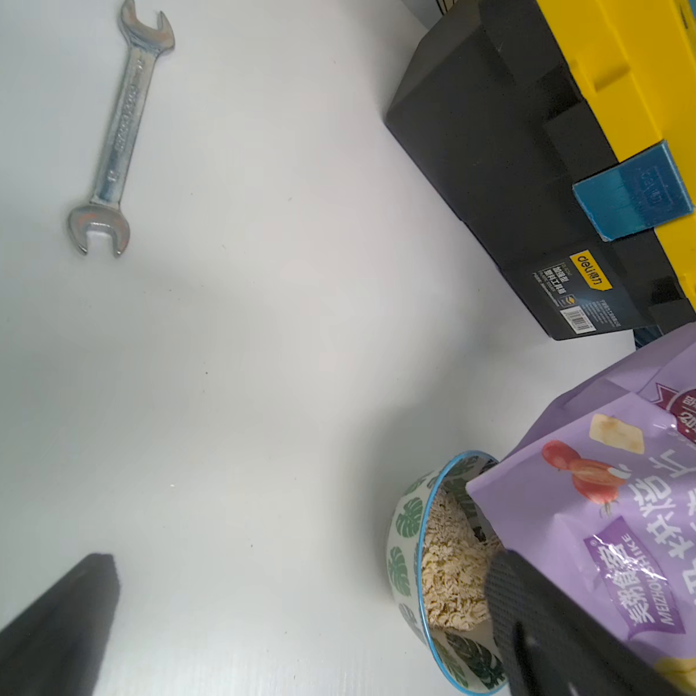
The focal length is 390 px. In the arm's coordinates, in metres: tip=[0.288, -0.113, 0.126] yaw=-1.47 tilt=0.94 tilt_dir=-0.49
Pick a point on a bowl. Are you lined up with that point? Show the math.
Bowl: at (464, 651)
Going straight down, the gripper lands at: (152, 516)
Offset right in the picture: about 0.176 m
Offset up in the picture: about -0.078 m
Picture right, in the arm's axes = (cos(yaw), sin(yaw)) = (cos(-1.47), sin(-1.47)) = (0.101, -0.995)
Picture up, in the arm's axes = (-sin(yaw), cos(yaw)) = (0.995, 0.101)
Move = offset right * picture right + offset up * picture up = 0.176 * (0.101, -0.995) + (-0.078) * (0.995, 0.101) = (-0.060, -0.183) m
New position = tip + move = (0.288, -0.113) + (-0.060, -0.183) = (0.228, -0.296) m
Length of the move = sqrt((-0.060)^2 + (-0.183)^2) = 0.193 m
Lined up (within 0.02 m)? 0.193 >= 0.02, so no
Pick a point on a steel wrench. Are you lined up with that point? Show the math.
Steel wrench: at (97, 216)
Going straight down, the gripper lands at: (152, 516)
Offset right in the picture: about -0.040 m
Offset up in the picture: about 0.130 m
Picture right, in the arm's axes = (cos(yaw), sin(yaw)) = (cos(-1.47), sin(-1.47)) = (0.101, -0.995)
Picture up, in the arm's axes = (-sin(yaw), cos(yaw)) = (0.995, 0.101)
Move = offset right * picture right + offset up * picture up = -0.040 * (0.101, -0.995) + 0.130 * (0.995, 0.101) = (0.125, 0.053) m
New position = tip + move = (0.288, -0.113) + (0.125, 0.053) = (0.413, -0.060) m
Length of the move = sqrt(0.125^2 + 0.053^2) = 0.136 m
Lined up (within 0.02 m)? 0.136 >= 0.02, so no
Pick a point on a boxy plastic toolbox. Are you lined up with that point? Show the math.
Boxy plastic toolbox: at (546, 88)
Going straight down, the gripper lands at: (152, 516)
Offset right in the picture: about 0.204 m
Offset up in the picture: about 0.257 m
Picture right, in the arm's axes = (cos(yaw), sin(yaw)) = (cos(-1.47), sin(-1.47)) = (0.101, -0.995)
Picture up, in the arm's axes = (-sin(yaw), cos(yaw)) = (0.995, 0.101)
Move = offset right * picture right + offset up * picture up = 0.204 * (0.101, -0.995) + 0.257 * (0.995, 0.101) = (0.276, -0.177) m
New position = tip + move = (0.288, -0.113) + (0.276, -0.177) = (0.564, -0.290) m
Length of the move = sqrt(0.276^2 + (-0.177)^2) = 0.328 m
Lined up (within 0.02 m)? 0.328 >= 0.02, so no
